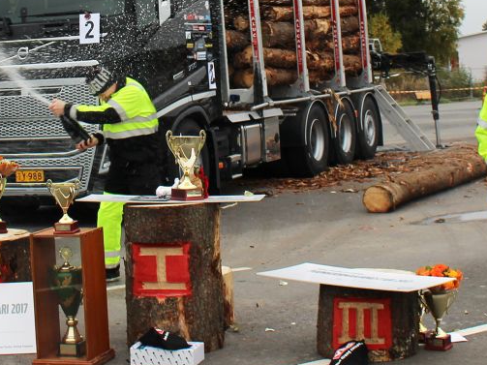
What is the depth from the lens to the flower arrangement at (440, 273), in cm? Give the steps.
Edge pixels: (416, 274), (457, 268)
Actual size parallel to the image plane ≈ 24.3 cm
Size in the image = √((457 - 416)² + (274 - 268)²) = 41 px
Focal length ≈ 1040 px
Depth = focal length × actual size / size in the image = 1040 × 24.3 / 41 = 616.4 cm
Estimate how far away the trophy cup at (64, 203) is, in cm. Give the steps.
Edge pixels: (62, 182), (63, 233)
Actual size parallel to the image plane ≈ 30.7 cm
Size in the image = √((63 - 62)² + (233 - 182)²) = 51 px
Depth = focal length × actual size / size in the image = 1040 × 30.7 / 51 = 626.0 cm
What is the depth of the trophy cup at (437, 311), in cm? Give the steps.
Edge pixels: (439, 289), (437, 350)
Actual size parallel to the image plane ≈ 35.2 cm
Size in the image = √((439 - 437)² + (350 - 289)²) = 61 px
Depth = focal length × actual size / size in the image = 1040 × 35.2 / 61 = 600.1 cm
